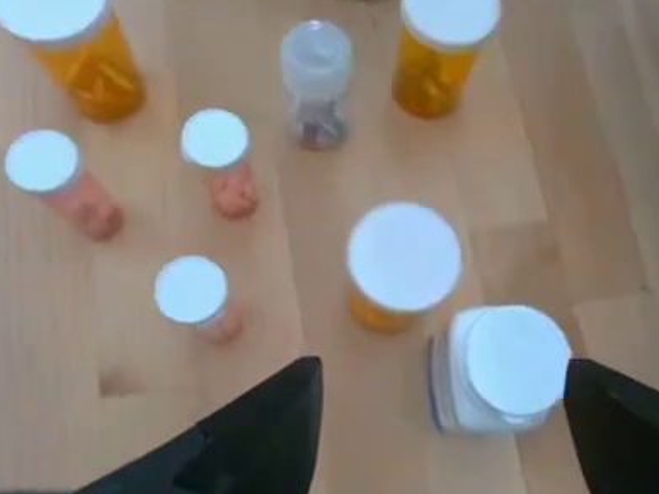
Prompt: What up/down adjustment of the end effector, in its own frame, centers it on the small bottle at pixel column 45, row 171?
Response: 27 millimetres up

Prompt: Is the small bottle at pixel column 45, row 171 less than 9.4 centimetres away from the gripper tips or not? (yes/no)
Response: No

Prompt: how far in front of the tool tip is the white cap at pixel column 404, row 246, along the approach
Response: Approximately 117 millimetres

